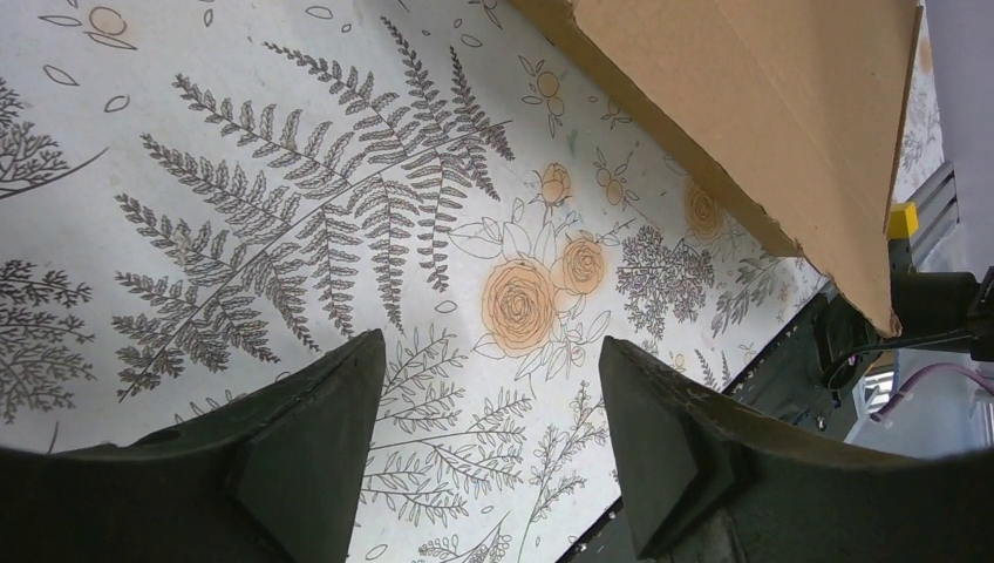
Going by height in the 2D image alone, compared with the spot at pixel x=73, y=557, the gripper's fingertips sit higher.
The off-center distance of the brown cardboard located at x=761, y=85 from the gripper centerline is 11 centimetres to the right.
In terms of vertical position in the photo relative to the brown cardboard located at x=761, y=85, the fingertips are further down.
